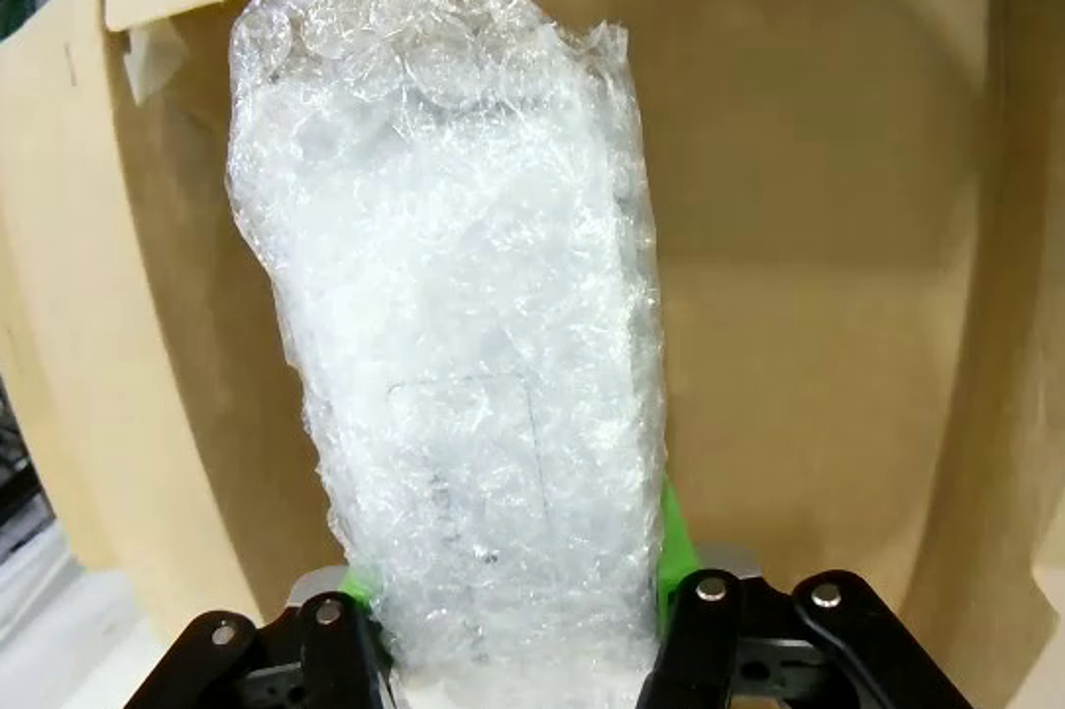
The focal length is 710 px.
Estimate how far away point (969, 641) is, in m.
0.149
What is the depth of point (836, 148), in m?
0.167
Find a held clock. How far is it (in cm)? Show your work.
Position in the image: (454, 338)
Opposite edges: (285, 354), (658, 301)
Span in the image = sqrt((658 - 285)^2 + (354 - 301)^2) = 377 px
Physical span: about 5.3 cm
Depth = focal length * physical span / span in the image = 710 * 5.3 / 377 = 10.0 cm
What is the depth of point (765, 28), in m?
0.160
